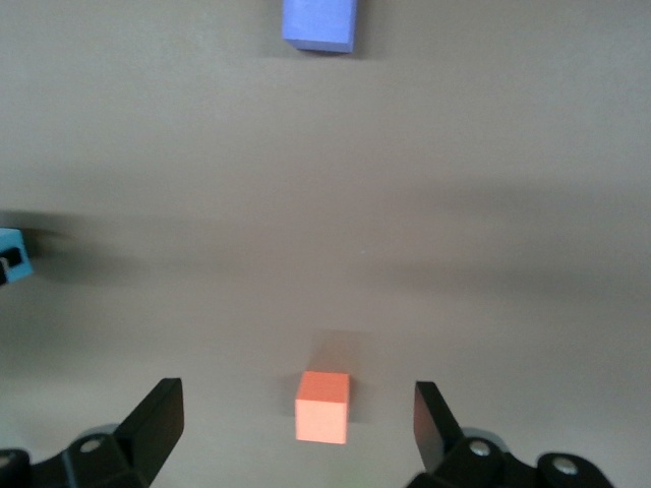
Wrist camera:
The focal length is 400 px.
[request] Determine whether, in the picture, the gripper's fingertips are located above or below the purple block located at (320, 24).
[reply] Below.
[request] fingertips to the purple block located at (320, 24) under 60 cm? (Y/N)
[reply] Y
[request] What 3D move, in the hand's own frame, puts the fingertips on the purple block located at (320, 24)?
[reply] Right 0.006 m, then up 0.229 m, then forward 0.203 m.
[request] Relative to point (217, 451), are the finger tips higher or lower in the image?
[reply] Higher.
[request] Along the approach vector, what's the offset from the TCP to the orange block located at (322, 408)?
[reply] Approximately 0.297 m.
